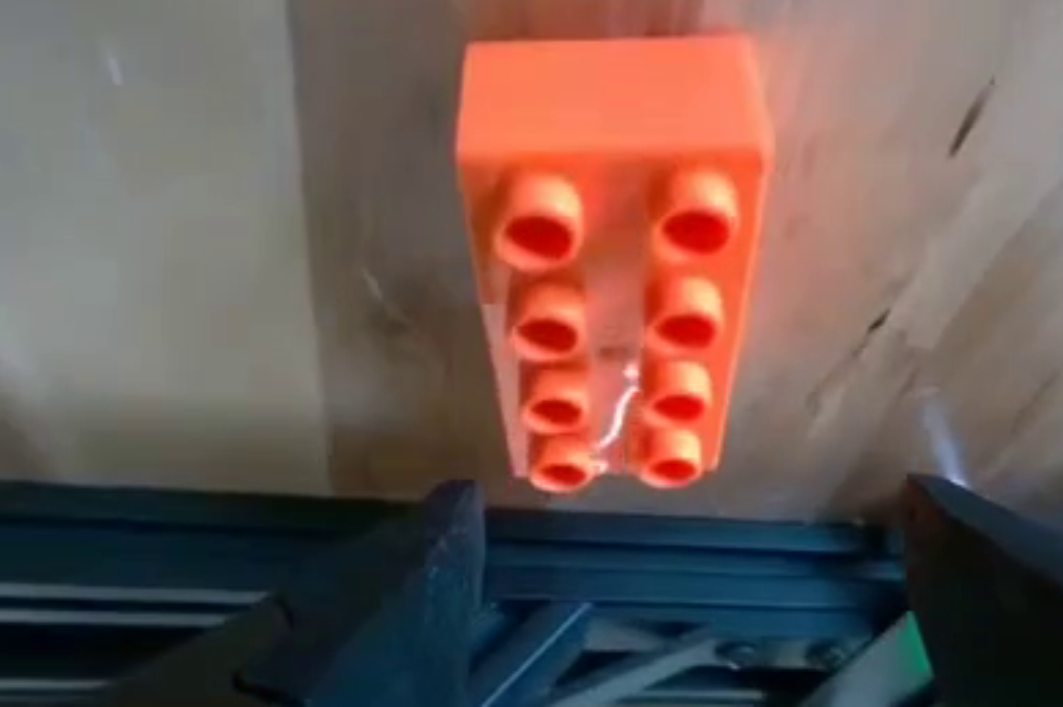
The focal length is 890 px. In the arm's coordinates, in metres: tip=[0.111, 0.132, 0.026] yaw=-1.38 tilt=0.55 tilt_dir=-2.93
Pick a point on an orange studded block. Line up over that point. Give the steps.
Orange studded block: at (615, 127)
Spot straight below the gripper: (696, 414)
Gap right in the image ≈ -0.010 m
Gap up in the image ≈ 0.041 m
Image right, in the arm's axes = (cos(yaw), sin(yaw)) = (cos(-1.38), sin(-1.38)) = (0.190, -0.982)
Image up, in the arm's axes = (-sin(yaw), cos(yaw)) = (0.982, 0.190)
Move = gap right × image right + gap up × image up = -0.010 × (0.190, -0.982) + 0.041 × (0.982, 0.190) = (0.038, 0.018) m
Goal = tip + move = (0.111, 0.132) + (0.038, 0.018) = (0.149, 0.150) m
Length of the move = √(0.038² + 0.018²) = 0.042 m
Lined up to begin with (within 0.02 m)? 0.042 ≥ 0.02, so no
